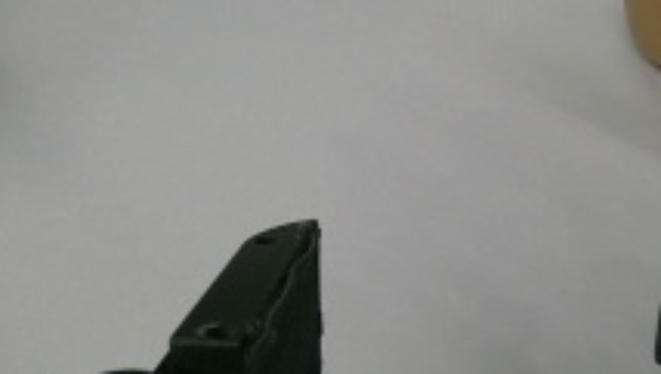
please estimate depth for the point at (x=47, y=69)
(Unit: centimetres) 31.6 cm
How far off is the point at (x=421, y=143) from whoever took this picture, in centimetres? 21.6 cm
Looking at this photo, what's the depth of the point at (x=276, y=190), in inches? 9.0 in
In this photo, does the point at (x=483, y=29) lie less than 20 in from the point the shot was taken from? Yes
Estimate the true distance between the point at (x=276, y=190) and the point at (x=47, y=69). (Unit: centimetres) 14.7 cm
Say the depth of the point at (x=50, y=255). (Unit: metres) 0.248 m
